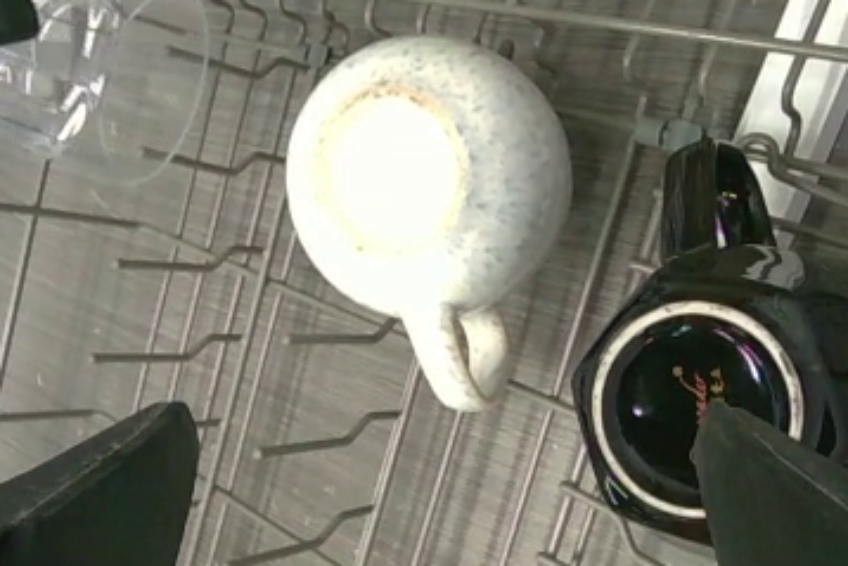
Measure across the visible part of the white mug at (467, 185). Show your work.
Actual size ≈ 9.0 cm
Edges: (349, 295), (550, 108)
Size in the image = √((550 - 349)² + (295 - 108)²) = 275 px
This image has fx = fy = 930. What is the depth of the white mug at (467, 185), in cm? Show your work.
Depth = focal length · actual size / size in the image = 930 · 9.0 / 275 = 30.4 cm
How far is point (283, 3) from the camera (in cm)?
47.5
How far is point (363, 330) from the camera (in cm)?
45.6
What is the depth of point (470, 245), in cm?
28.8
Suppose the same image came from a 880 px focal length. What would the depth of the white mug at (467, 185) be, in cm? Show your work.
Depth = focal length · actual size / size in the image = 880 · 9.0 / 275 = 28.8 cm
